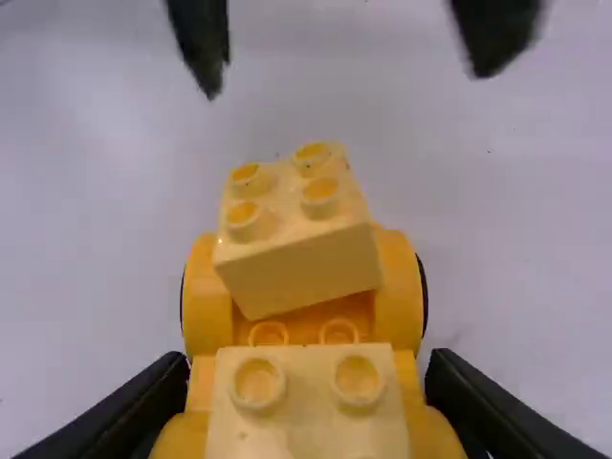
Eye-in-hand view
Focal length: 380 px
Q: Between the tilted block at column 295, row 272 and the point at column 530, row 205, which is at greater depth?
A: the point at column 530, row 205
Q: Which of the point at column 205, row 281 and the point at column 199, row 210 is at the front, depth-wise?
A: the point at column 205, row 281
Q: The studded block at column 306, row 412 is how far from the camera (mm)?
A: about 63 millimeters
Q: The glossy yellow chassis at column 207, row 311 — depth (mm)?
A: about 81 millimeters
